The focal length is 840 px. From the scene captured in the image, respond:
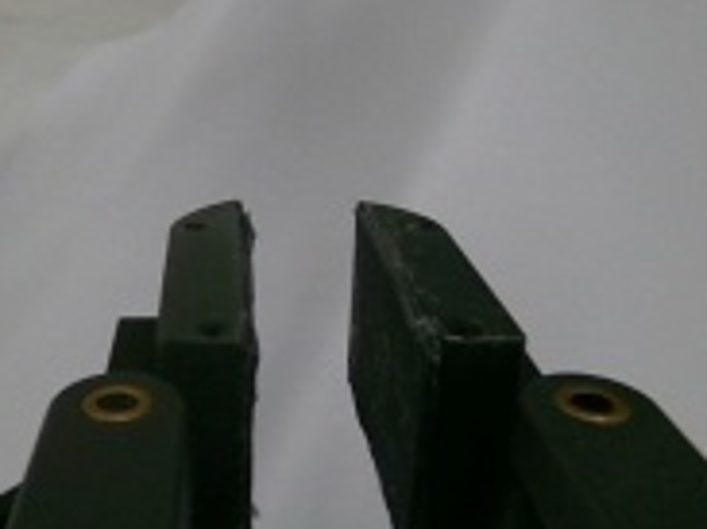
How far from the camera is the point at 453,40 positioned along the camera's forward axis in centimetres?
27.3

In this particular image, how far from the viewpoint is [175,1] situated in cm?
23.5

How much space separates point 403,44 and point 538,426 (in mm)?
206

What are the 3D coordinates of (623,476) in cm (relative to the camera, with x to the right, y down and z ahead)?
(2.0, 1.6, 6.9)

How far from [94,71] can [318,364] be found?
96 millimetres

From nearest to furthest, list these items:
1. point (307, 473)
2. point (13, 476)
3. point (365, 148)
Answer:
1. point (13, 476)
2. point (307, 473)
3. point (365, 148)

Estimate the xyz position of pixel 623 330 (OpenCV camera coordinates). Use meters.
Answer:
(0.074, 0.018, 0.250)

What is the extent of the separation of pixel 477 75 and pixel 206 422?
0.21 metres

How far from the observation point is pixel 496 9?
287mm

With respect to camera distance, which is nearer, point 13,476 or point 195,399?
point 195,399

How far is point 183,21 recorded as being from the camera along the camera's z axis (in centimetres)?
23.3

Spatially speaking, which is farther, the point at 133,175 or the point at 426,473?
the point at 133,175

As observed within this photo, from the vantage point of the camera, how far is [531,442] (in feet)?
0.25

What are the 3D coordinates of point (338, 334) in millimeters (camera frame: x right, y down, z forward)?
(-5, 17, 213)

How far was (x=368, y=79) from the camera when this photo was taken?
0.829 ft

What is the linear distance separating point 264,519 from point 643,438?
0.13 meters

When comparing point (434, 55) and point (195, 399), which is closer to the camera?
point (195, 399)

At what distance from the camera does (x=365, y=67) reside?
0.834 ft

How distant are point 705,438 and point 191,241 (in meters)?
0.19

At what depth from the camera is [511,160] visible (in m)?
0.26

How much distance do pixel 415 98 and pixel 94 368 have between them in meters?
0.13

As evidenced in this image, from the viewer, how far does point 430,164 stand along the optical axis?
248 mm

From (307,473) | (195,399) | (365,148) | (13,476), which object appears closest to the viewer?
(195,399)
